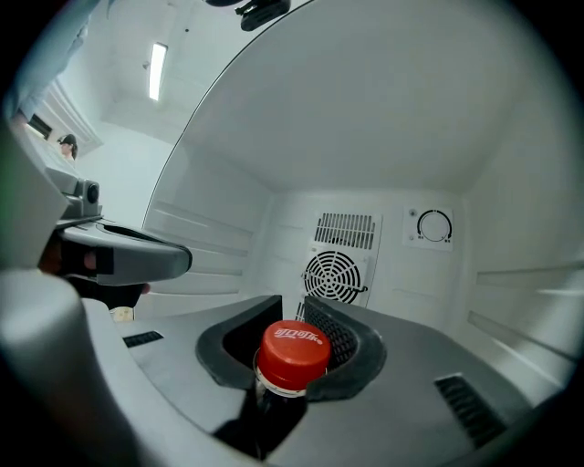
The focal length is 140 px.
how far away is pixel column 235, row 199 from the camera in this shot 23.1 centimeters
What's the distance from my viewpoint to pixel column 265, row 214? 28.4 centimeters
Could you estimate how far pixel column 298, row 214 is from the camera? 25.0 centimeters
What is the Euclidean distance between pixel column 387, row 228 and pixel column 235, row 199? 24.2 centimeters
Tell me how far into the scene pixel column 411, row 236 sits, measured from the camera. 14.3 centimeters
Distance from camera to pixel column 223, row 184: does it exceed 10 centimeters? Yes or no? yes
